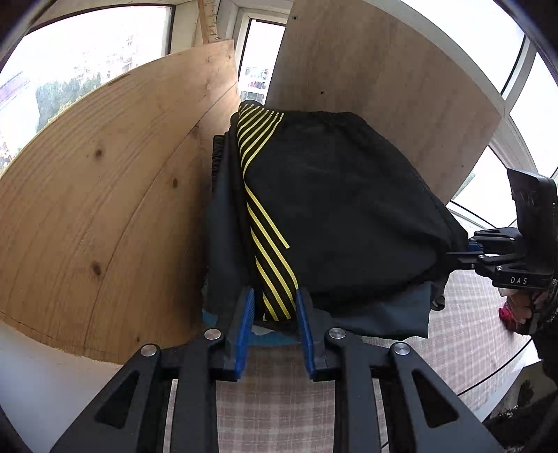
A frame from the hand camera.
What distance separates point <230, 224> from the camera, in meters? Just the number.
0.167
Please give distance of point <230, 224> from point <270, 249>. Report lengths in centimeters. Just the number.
3.8
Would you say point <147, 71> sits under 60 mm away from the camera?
no
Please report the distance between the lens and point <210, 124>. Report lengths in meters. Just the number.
0.261
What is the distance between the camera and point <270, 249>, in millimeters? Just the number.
156
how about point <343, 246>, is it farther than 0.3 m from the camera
no
